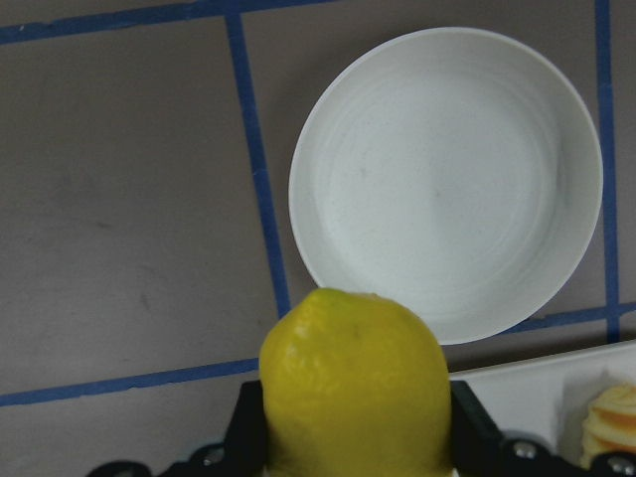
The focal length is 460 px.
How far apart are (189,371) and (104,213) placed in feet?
0.41

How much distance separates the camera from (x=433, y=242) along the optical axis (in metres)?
0.32

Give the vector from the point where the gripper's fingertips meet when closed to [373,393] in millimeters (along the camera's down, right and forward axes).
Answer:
(-16, 3, -35)

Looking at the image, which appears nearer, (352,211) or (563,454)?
(352,211)

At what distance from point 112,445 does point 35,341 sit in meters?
0.10

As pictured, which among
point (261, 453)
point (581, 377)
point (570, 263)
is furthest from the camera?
point (581, 377)

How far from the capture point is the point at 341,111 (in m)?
0.29

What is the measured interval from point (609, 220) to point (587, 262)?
3.3 cm

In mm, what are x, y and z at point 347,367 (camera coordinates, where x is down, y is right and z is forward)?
(35, 7, 127)

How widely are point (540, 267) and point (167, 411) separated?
0.28 metres

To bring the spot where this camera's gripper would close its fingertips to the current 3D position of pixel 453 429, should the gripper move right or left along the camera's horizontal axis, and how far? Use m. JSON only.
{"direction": "right", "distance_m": 0.029}

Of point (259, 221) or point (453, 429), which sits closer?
point (453, 429)

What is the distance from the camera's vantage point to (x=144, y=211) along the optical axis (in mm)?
305

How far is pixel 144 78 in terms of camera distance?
288 mm

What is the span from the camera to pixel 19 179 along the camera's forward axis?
0.972ft

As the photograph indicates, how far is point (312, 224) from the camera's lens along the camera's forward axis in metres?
0.30

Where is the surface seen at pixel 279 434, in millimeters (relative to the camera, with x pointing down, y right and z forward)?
(55, -11, 129)

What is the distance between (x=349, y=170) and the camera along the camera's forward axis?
0.992 feet

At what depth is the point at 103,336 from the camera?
0.32 m

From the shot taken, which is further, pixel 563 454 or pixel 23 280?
pixel 563 454

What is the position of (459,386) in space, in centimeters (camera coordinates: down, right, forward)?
(4.7, 4.4, 14.7)

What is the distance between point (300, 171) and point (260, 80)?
0.211 ft

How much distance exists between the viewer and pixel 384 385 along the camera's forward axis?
126 millimetres

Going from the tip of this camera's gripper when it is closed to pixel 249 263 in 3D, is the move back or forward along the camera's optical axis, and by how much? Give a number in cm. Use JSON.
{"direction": "forward", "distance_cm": 15.7}

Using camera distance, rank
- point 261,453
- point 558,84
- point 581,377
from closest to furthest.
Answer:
point 261,453, point 558,84, point 581,377

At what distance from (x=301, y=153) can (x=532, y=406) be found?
10.07 inches

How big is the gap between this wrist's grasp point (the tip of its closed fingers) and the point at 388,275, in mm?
166
